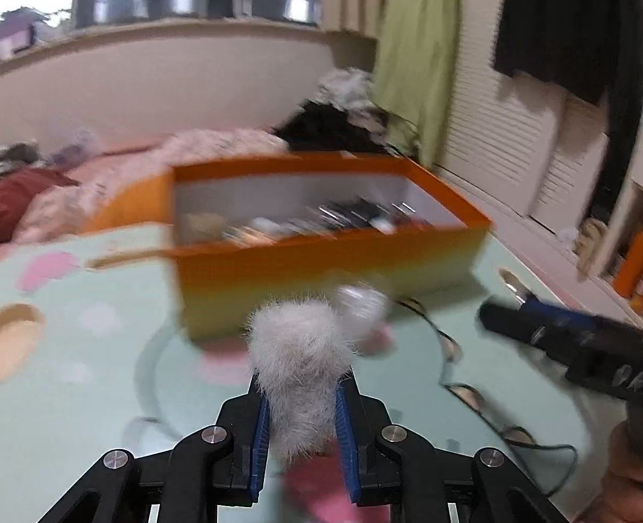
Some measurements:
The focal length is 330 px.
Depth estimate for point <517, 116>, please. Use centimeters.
roughly 87.1 centimeters
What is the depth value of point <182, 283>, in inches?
roughly 6.3 inches
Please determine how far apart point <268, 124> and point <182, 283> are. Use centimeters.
roughly 143.5 centimeters
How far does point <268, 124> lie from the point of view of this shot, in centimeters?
roughly 142.4 centimeters
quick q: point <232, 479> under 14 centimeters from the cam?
yes
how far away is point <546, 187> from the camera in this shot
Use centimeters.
roughly 85.8 centimeters
